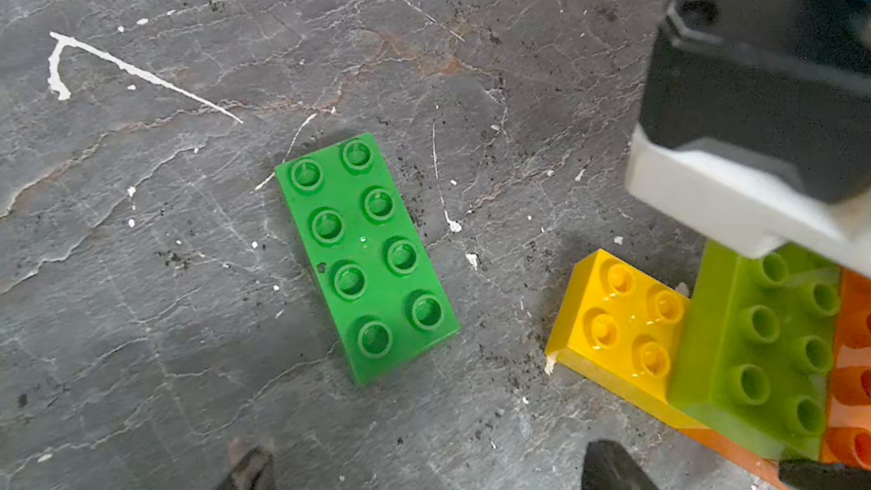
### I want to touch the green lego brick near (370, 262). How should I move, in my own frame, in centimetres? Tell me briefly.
1.8 cm left, 0.2 cm up and 6.3 cm forward in the gripper frame.

